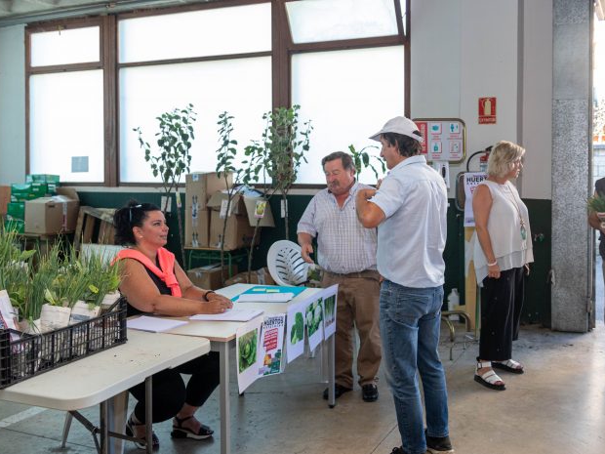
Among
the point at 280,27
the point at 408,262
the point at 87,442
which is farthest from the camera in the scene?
the point at 280,27

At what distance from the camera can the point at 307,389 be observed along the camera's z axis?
4.13 metres

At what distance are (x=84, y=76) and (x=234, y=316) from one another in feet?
18.5

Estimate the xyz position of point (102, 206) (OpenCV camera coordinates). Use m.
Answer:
(-2.19, -0.23, 7.49)

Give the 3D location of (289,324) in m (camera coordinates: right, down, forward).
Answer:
(-0.06, 0.46, 3.16)

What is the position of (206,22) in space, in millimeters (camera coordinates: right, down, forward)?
(-988, -2101, 6967)

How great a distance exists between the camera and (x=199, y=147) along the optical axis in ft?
23.2

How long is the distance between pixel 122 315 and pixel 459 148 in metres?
3.85

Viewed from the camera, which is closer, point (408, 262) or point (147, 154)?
point (408, 262)

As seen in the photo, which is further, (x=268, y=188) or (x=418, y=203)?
(x=268, y=188)

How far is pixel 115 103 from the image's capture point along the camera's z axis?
24.4 ft

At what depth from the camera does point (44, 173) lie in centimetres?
799

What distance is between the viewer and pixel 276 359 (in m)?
3.13

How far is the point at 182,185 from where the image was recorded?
7040 mm

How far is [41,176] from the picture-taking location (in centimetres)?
752

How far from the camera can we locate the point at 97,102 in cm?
764

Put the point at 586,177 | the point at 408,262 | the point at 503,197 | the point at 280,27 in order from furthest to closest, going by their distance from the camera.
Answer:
the point at 280,27
the point at 586,177
the point at 503,197
the point at 408,262

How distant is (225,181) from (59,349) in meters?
4.50

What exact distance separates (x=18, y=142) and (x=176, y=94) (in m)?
2.26

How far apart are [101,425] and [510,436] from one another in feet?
6.55

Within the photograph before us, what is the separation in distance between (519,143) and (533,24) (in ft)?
3.25

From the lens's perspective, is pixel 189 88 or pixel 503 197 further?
pixel 189 88

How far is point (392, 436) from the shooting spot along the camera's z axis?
3.31m
